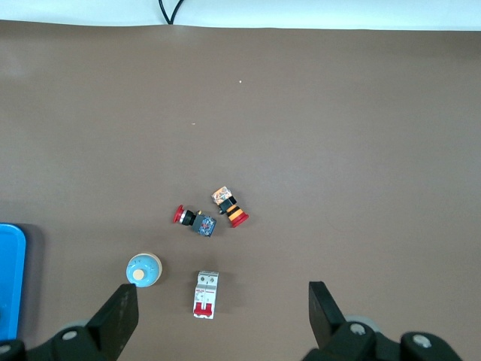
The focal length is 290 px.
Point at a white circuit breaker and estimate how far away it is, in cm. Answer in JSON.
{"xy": [206, 289], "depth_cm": 50.6}
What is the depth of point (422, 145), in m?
0.589
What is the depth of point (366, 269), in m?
0.573
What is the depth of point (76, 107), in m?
0.578
